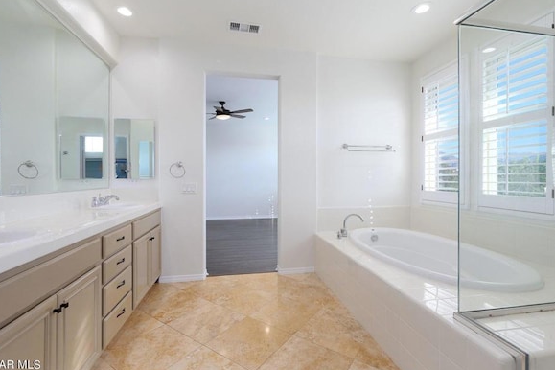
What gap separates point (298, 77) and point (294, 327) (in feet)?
8.68

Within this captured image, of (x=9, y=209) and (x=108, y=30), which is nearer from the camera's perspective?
(x=9, y=209)

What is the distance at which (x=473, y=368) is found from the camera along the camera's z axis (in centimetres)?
117

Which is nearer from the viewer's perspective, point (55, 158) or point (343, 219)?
point (55, 158)

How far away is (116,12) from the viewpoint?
2.39 metres

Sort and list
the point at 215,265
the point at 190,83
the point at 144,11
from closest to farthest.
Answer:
the point at 144,11, the point at 190,83, the point at 215,265

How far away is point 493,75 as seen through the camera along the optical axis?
1930mm

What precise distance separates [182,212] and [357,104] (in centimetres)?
254

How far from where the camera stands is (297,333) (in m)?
1.98

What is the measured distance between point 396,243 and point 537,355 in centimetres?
200

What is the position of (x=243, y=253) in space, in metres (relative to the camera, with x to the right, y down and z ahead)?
(-0.50, 1.03, 3.90)

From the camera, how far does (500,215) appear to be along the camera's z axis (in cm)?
181

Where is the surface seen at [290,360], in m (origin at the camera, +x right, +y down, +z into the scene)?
(0.09, 1.14, 1.70)

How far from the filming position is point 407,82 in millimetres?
3434

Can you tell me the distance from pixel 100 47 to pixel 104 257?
6.57 ft

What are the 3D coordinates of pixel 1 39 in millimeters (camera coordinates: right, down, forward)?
(-1669, -879, 1539)

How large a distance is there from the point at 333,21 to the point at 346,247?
2.24m

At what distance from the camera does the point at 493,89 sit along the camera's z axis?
193 cm

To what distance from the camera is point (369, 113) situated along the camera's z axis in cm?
335

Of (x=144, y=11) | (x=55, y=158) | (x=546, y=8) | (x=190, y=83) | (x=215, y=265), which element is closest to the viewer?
(x=546, y=8)

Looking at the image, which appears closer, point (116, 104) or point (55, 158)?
point (55, 158)

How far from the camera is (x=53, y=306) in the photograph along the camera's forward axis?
1.18 metres

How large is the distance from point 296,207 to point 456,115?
6.64ft
